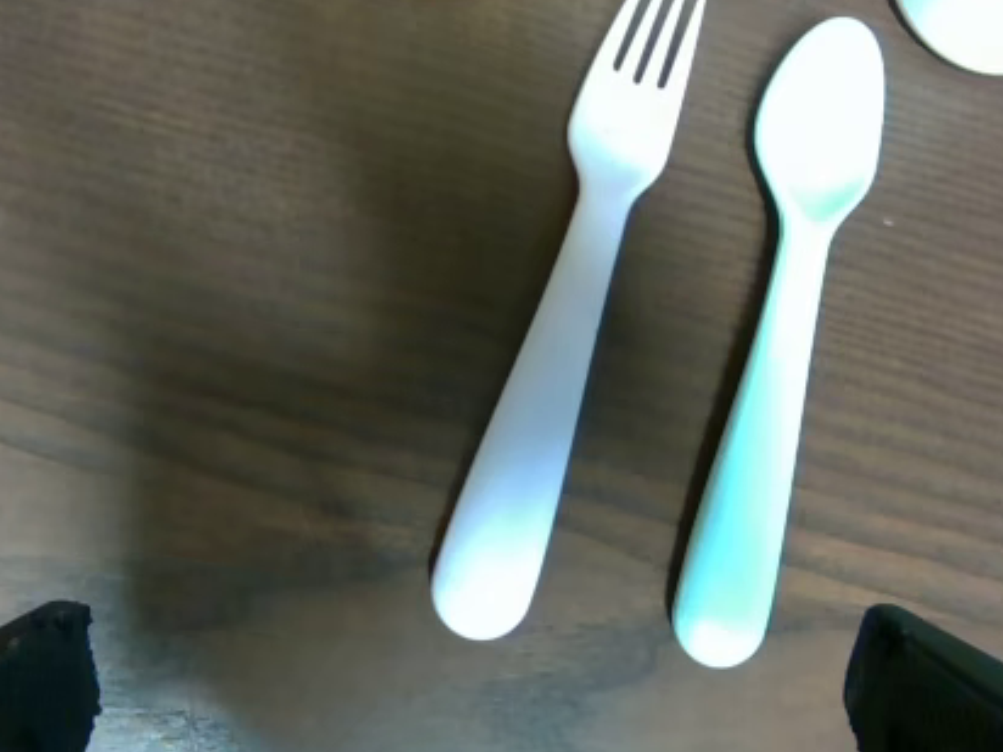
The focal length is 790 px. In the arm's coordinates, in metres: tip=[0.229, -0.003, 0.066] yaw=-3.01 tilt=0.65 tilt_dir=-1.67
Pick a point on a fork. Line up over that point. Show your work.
Fork: pixel (631, 103)
Spot straight below the gripper: (392, 586)
Error right in the picture ≈ 0.056 m
Error up in the picture ≈ 0.115 m
Picture right, in the arm's axes = (cos(yaw), sin(yaw)) = (cos(-3.01), sin(-3.01)) = (-0.991, -0.131)
Picture up, in the arm's axes = (-sin(yaw), cos(yaw)) = (0.131, -0.991)
Move = error right × picture right + error up × picture up = 0.056 × (-0.991, -0.131) + 0.115 × (0.131, -0.991) = (-0.040, -0.121) m
Goal = tip + move = (0.229, -0.003) + (-0.040, -0.121) = (0.189, -0.124) m
Distance to move = √((-0.040)² + (-0.121)²) = 0.127 m
Lined up before the move (within 0.02 m)? 0.127 ≥ 0.02, so no
